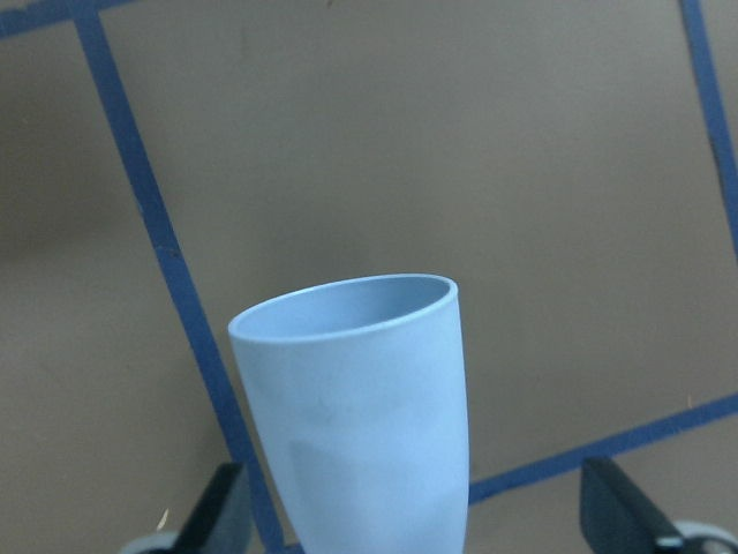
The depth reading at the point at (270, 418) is 16.3cm.
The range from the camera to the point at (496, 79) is 22.1cm.
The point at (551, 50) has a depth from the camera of 22.2cm.
